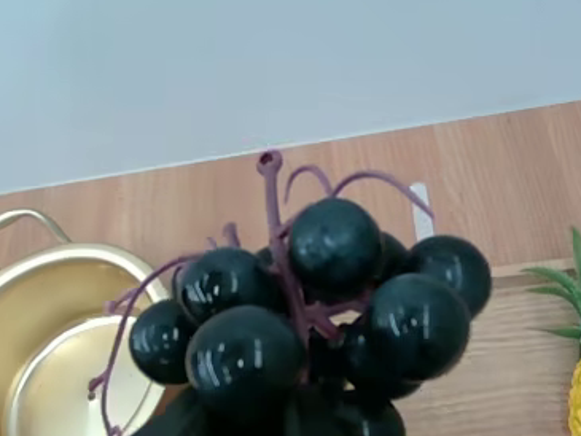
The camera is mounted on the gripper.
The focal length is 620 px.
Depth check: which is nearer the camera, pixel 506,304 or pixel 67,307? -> pixel 506,304
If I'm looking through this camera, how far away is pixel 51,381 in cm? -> ~43.7 cm
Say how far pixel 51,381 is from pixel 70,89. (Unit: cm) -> ~21.1 cm
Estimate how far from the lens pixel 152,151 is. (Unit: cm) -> ~52.4 cm
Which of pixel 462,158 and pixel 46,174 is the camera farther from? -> pixel 46,174
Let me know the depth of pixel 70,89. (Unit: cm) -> ~46.7 cm
